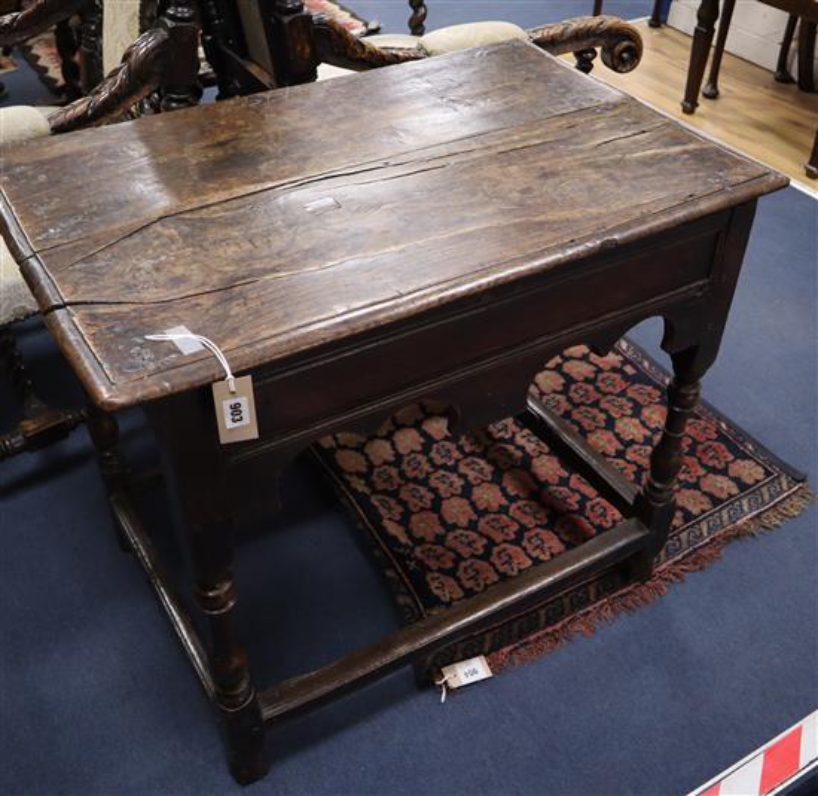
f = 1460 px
**distance camera the spot at pixel [542, 322]
Use metres. Digits only.**
1.89

**distance camera the table apron near [481, 344]
Use metres. Digits only.**
1.85

**distance camera the turned table leg near [211, 567]
Use metres. Digits only.**
1.84

